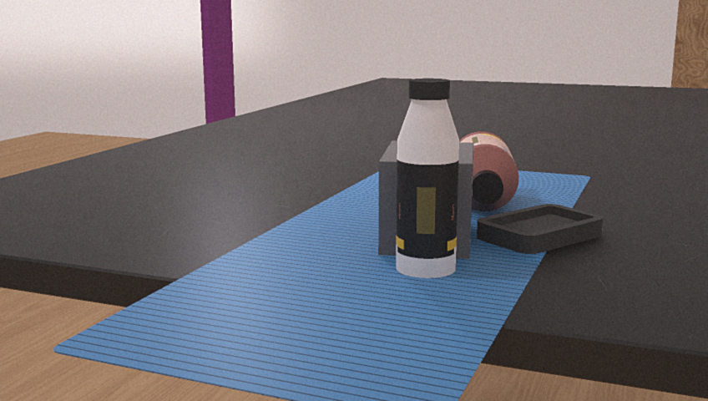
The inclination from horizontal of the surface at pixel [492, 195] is 90°.
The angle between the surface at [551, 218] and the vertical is 89°.
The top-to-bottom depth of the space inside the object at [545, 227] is 0.8 centimeters.
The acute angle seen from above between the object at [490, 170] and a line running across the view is 84°.
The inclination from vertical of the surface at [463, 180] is 0°.
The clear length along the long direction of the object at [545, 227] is 8.7 centimeters.
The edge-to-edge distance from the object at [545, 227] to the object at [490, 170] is 2.0 centimeters.
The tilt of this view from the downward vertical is 76°.
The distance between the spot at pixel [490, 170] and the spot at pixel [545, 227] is 7.9 centimeters.
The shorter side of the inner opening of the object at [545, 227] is 5.1 centimeters.
